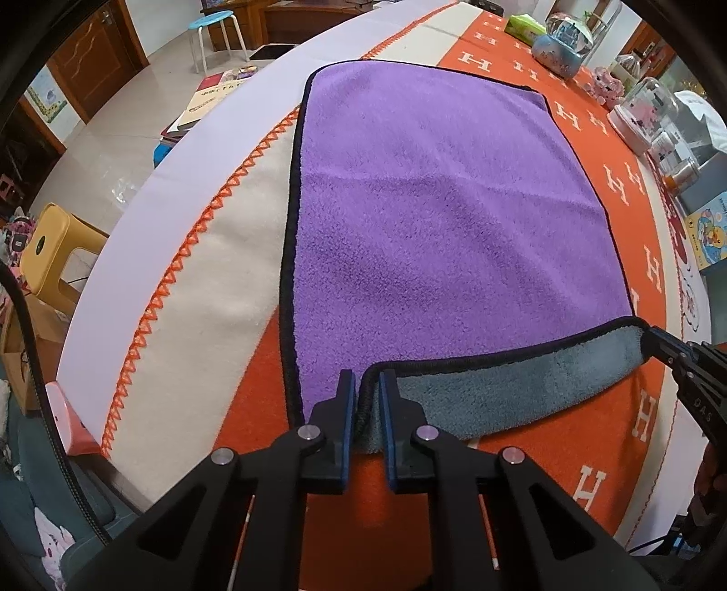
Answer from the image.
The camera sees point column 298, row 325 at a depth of 14 cm.
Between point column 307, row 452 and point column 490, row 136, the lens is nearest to point column 307, row 452.
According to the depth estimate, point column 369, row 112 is 18 cm from the camera.
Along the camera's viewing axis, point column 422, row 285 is 15 cm out.
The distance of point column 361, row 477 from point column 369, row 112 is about 25 cm.
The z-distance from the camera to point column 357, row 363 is 14 cm.
